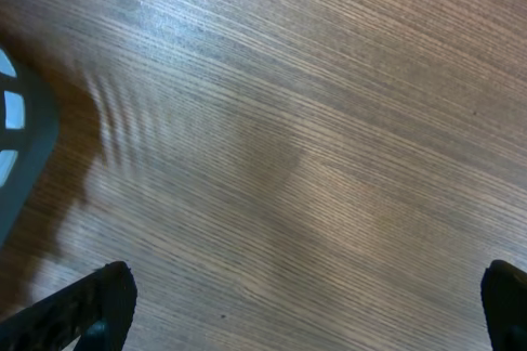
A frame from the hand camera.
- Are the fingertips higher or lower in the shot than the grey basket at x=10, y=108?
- lower
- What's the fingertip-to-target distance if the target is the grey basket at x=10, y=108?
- 0.166 meters
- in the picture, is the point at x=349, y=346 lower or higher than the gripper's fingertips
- lower
